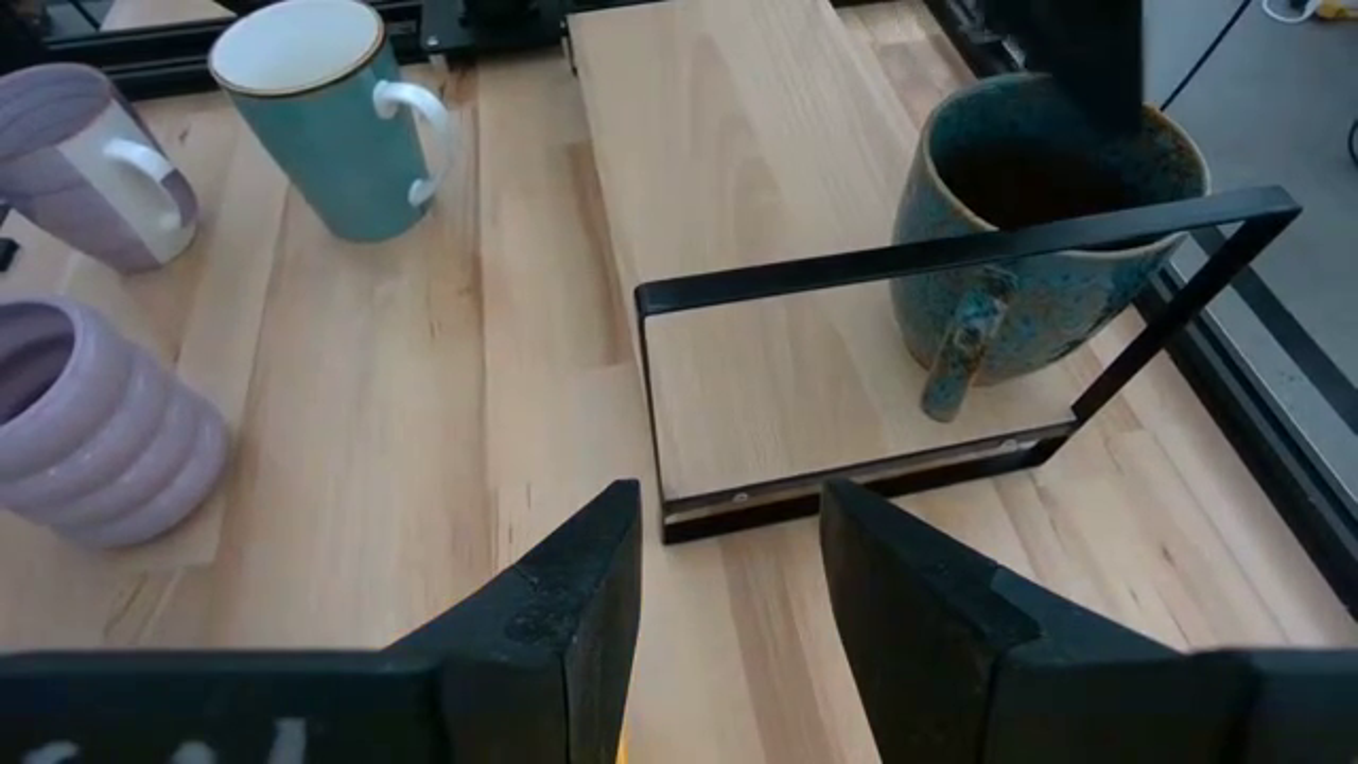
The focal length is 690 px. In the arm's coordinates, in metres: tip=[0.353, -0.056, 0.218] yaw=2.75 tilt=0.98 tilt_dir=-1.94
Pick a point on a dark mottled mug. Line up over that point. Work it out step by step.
Dark mottled mug: at (991, 319)
Spot straight below the gripper: (719, 739)
Gap right in the image ≈ 0.090 m
Gap up in the image ≈ 0.103 m
Image right, in the arm's axes = (cos(yaw), sin(yaw)) = (cos(2.75), sin(2.75)) = (-0.924, 0.382)
Image up, in the arm's axes = (-sin(yaw), cos(yaw)) = (-0.382, -0.924)
Move = gap right * image right + gap up * image up = 0.090 * (-0.924, 0.382) + 0.103 * (-0.382, -0.924) = (-0.123, -0.061) m
New position = tip + move = (0.353, -0.056) + (-0.123, -0.061) = (0.230, -0.117) m
Distance to move = sqrt((-0.123)^2 + (-0.061)^2) = 0.137 m
Already lined up (within 0.02 m)? 0.137 >= 0.02, so no
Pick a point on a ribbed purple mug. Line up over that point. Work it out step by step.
Ribbed purple mug: at (111, 433)
Spot straight below the gripper: (719, 739)
Gap right in the image ≈ -0.262 m
Gap up in the image ≈ 0.107 m
Image right, in the arm's axes = (cos(yaw), sin(yaw)) = (cos(2.75), sin(2.75)) = (-0.924, 0.382)
Image up, in the arm's axes = (-sin(yaw), cos(yaw)) = (-0.382, -0.924)
Move = gap right * image right + gap up * image up = -0.262 * (-0.924, 0.382) + 0.107 * (-0.382, -0.924) = (0.201, -0.199) m
New position = tip + move = (0.353, -0.056) + (0.201, -0.199) = (0.554, -0.255) m
Distance to move = sqrt(0.201^2 + (-0.199)^2) = 0.283 m
Already lined up (within 0.02 m)? 0.283 >= 0.02, so no
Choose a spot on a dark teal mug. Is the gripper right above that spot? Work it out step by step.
Dark teal mug: at (304, 66)
Spot straight below the gripper: (719, 739)
Gap right in the image ≈ -0.216 m
Gap up in the image ≈ 0.306 m
Image right, in the arm's axes = (cos(yaw), sin(yaw)) = (cos(2.75), sin(2.75)) = (-0.924, 0.382)
Image up, in the arm's axes = (-sin(yaw), cos(yaw)) = (-0.382, -0.924)
Move = gap right * image right + gap up * image up = -0.216 * (-0.924, 0.382) + 0.306 * (-0.382, -0.924) = (0.083, -0.365) m
New position = tip + move = (0.353, -0.056) + (0.083, -0.365) = (0.436, -0.421) m
Distance to move = sqrt(0.083^2 + (-0.365)^2) = 0.374 m
Lined up (within 0.02 m)? 0.374 >= 0.02, so no
